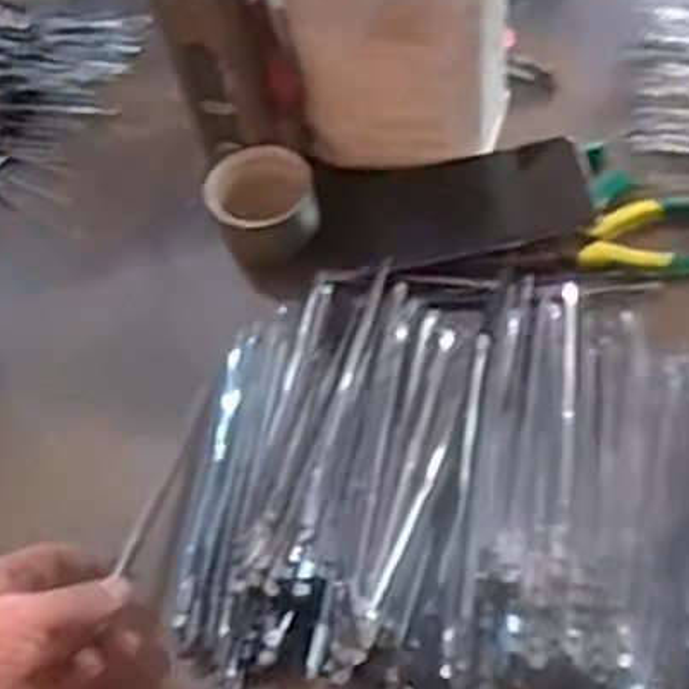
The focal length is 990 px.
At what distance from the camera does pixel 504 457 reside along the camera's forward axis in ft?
1.678

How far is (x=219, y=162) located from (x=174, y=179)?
0.031m

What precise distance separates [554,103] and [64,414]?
0.389 meters

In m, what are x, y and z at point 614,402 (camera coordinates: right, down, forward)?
(0.149, 0.033, 0.529)

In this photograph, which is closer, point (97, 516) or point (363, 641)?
point (363, 641)

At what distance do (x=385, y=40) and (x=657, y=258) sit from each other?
20.6 cm

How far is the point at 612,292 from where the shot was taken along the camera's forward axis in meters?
0.587

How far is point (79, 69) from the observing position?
0.743 m

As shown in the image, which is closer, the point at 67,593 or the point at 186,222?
the point at 67,593

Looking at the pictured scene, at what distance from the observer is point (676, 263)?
1.982 feet

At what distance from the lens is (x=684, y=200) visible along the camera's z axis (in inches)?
24.55

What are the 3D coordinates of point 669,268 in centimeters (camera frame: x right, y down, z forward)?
(20.2, -4.6, 60.2)

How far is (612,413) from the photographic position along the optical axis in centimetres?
52.5

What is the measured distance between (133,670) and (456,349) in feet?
0.819

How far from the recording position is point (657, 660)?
0.446 meters

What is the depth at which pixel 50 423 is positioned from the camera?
63.4 centimetres

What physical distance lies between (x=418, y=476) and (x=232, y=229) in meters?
0.210

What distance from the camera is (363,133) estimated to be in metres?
0.645

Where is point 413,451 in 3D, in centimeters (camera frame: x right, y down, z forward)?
(3.8, 5.8, 52.3)

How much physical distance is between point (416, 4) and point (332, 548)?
0.973 ft
